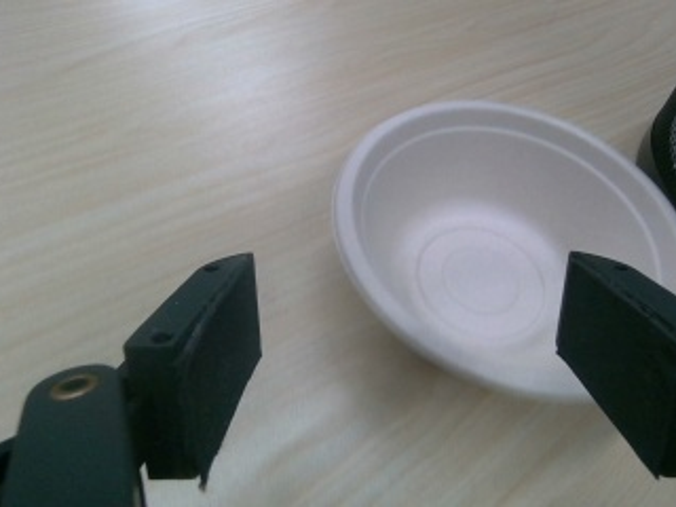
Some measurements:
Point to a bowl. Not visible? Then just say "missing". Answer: (x=510, y=241)
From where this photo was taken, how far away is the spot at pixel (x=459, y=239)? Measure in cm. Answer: 22.0 cm
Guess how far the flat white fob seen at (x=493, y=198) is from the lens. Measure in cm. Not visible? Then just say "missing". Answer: missing
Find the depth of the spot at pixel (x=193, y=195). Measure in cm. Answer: 22.7 cm
